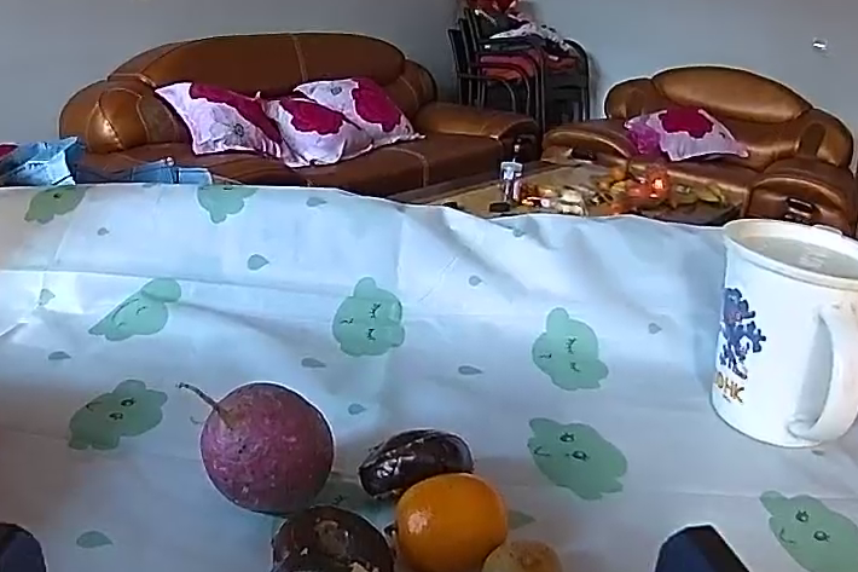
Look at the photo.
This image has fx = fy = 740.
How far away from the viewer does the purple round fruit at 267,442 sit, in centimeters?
About 26.7cm.
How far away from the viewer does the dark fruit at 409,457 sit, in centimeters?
About 27.4cm.
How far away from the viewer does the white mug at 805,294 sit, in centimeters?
About 29.5cm.
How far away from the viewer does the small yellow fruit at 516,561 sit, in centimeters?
About 23.2cm.
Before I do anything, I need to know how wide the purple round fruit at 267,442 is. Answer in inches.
About 2.0in.
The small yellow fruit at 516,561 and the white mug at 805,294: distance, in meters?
About 0.190m.
